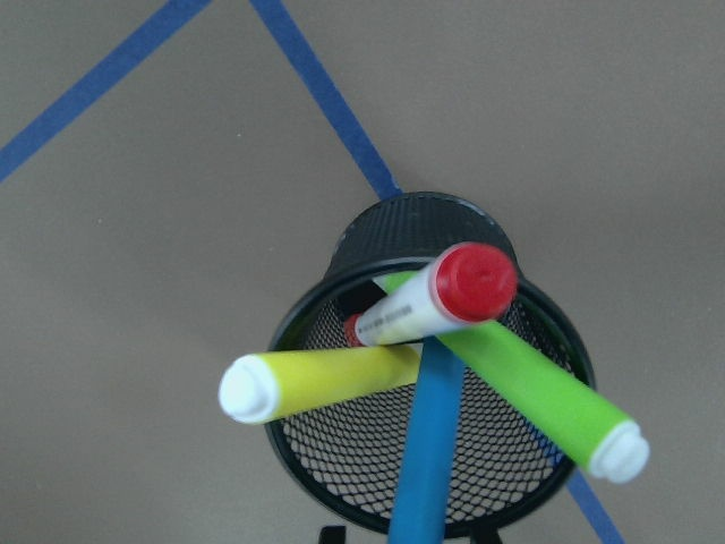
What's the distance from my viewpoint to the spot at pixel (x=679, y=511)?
~0.256 m
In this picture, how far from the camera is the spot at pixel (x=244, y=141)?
~0.217 m
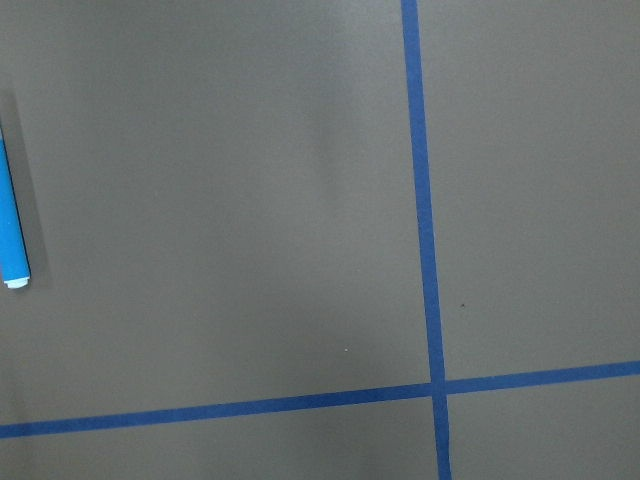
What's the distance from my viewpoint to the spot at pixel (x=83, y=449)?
~0.329 m
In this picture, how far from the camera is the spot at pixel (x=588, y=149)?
~0.303 m
